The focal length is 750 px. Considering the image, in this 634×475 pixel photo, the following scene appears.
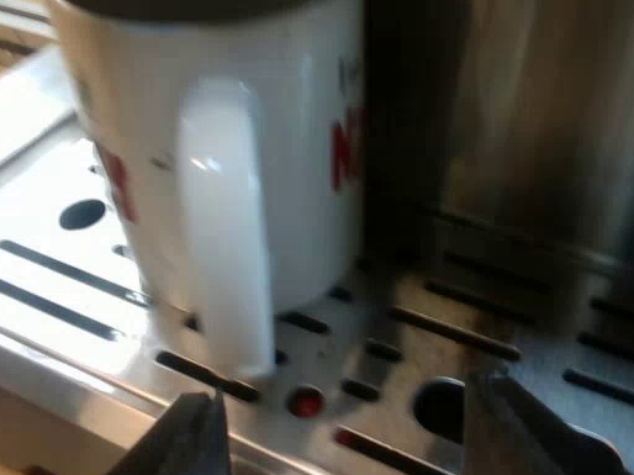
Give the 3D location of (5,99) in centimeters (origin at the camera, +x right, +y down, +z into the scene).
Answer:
(-13.8, -6.1, 34.3)

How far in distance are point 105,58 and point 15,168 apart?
0.139 meters

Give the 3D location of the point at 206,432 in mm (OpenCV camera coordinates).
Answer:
(-16, 28, 109)

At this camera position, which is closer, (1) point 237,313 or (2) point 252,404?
(1) point 237,313

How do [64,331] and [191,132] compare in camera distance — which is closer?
[191,132]

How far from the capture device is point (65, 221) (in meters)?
0.271

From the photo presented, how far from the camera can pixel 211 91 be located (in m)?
0.172

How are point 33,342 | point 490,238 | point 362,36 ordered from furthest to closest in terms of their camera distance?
1. point 490,238
2. point 33,342
3. point 362,36

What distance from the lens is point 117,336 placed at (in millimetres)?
231

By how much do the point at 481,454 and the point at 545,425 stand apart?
17mm

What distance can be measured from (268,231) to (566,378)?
9.7 centimetres

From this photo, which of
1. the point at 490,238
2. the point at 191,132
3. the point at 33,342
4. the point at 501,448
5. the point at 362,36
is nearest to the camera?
the point at 501,448

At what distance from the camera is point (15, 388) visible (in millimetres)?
221

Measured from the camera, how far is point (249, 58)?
0.569 feet

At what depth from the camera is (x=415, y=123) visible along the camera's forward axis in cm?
24.8

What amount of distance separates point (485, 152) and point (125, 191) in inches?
4.41

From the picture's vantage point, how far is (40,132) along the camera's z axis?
32.3 centimetres

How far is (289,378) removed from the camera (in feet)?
0.712

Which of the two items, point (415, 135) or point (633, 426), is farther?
point (415, 135)

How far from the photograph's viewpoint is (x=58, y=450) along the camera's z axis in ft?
0.748

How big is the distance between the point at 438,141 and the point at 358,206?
36 mm

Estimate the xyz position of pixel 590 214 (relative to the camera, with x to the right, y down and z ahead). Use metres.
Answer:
(0.086, -0.007, 0.239)

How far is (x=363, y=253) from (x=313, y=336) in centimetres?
4.0
